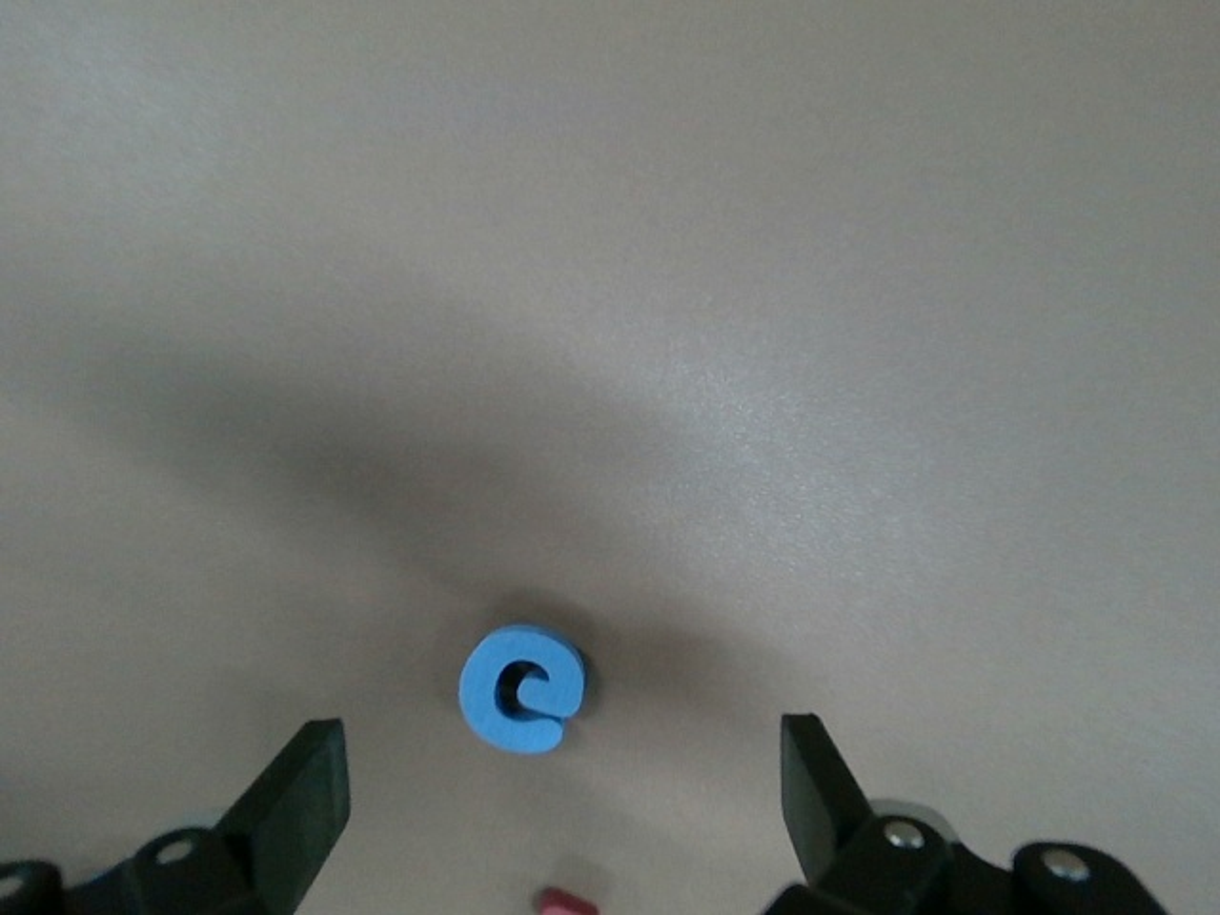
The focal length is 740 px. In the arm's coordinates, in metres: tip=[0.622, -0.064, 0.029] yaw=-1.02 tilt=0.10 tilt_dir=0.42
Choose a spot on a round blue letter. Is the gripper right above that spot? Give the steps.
Round blue letter: at (521, 692)
Going straight down, the gripper lands at: (570, 690)
Error right in the picture ≈ -0.013 m
Error up in the picture ≈ 0.000 m
Picture right, in the arm's axes = (cos(yaw), sin(yaw)) = (cos(-1.02), sin(-1.02)) = (0.523, -0.852)
Picture up, in the arm's axes = (-sin(yaw), cos(yaw)) = (0.852, 0.523)
Move = error right · picture right + error up · picture up = -0.013 · (0.523, -0.852) + 0.000 · (0.852, 0.523) = (-0.007, 0.011) m
Goal = tip + move = (0.622, -0.064) + (-0.007, 0.011) = (0.615, -0.053) m
Distance to move = √((-0.007)² + 0.011²) = 0.013 m
Lined up (within 0.02 m)? 0.013 < 0.02, so yes
